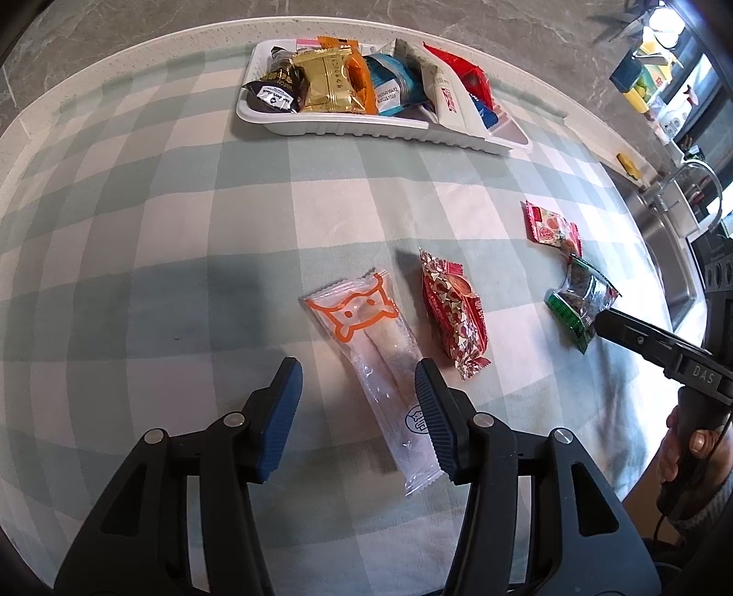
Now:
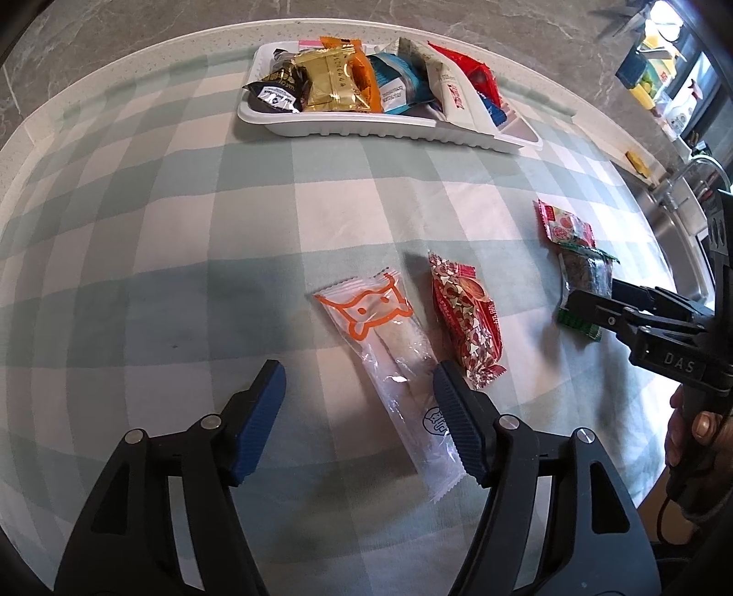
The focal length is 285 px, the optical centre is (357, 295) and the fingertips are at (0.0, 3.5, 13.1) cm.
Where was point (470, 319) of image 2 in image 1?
[458, 313]
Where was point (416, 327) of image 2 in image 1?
[402, 327]
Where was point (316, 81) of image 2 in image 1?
[314, 82]
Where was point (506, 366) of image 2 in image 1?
[491, 359]
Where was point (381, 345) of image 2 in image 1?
[369, 344]
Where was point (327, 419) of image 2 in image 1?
[324, 410]
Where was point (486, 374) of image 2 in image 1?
[472, 365]
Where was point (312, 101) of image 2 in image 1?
[309, 102]
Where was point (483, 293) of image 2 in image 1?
[470, 289]
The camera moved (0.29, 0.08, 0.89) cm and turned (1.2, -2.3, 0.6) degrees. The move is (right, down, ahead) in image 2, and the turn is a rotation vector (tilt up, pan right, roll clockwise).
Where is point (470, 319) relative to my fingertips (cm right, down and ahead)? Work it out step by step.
Match in image 1: (458, 313)
Lens distortion: small
Corrected for the turn = (458, 313) rotated by (-1.2, 2.3, -0.6) degrees = (471, 318)
Disparity in x = 471 - 470 = 1 px, too small to triangulate
Depth ≈ 12.8 cm
Right of the camera ≈ 5.4 cm
Down from the camera ≈ 1.1 cm
From the fingertips = (right, down, depth) - fingertips = (5.4, 1.1, 12.8) - (0.0, 3.5, 13.1) = (5.4, -2.4, -0.3) cm
Between the fingers? no
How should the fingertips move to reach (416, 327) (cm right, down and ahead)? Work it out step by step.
Match in image 1: (402, 327)
Lens distortion: small
Corrected for the turn = (402, 327) rotated by (-1.2, 2.3, -0.6) degrees = (414, 333)
Disparity in y = 333 - 327 = 6 px, too small to triangulate
Depth ≈ 13.3 cm
Right of the camera = (x - centre x) * depth / focal length = (416 - 357) * 13.3 / 285 = 2.8 cm
Down from the camera = (y - centre y) * depth / focal length = (327 - 295) * 13.3 / 285 = 1.5 cm
From the fingertips = (right, down, depth) - fingertips = (2.8, 1.5, 13.3) - (0.0, 3.5, 13.1) = (2.8, -2.0, 0.2) cm
Between the fingers? no
